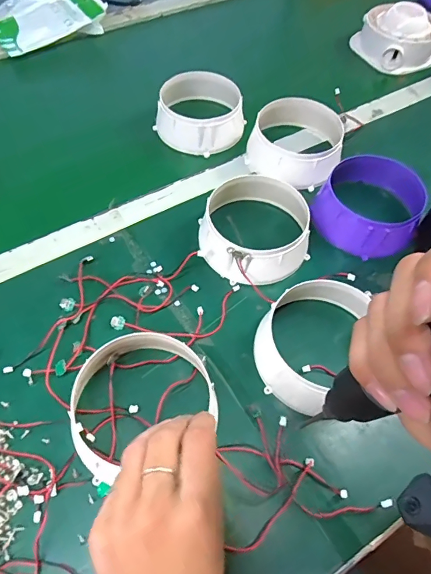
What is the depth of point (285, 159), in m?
0.55
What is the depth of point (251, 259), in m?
0.46
